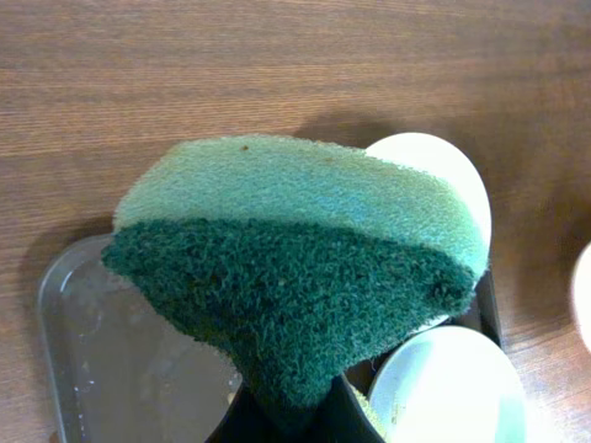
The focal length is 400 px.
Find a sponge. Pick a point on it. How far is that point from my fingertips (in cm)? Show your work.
Where the fingertips would meet: at (294, 363), depth: about 9.5 cm
Sponge: at (298, 266), depth: about 6.2 cm
Ahead = object depth - fingertip depth = 6.2 - 9.5 = -3.3 cm
Right of the fingertips: about 0.1 cm
Down from the fingertips: about -2.7 cm
Total distance = sqrt(ahead^2 + right^2 + down^2) = sqrt((-3.3)^2 + 0.1^2 + (-2.7)^2) = 4.3 cm
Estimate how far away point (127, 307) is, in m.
0.32
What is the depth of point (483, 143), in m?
0.45
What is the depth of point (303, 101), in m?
0.38
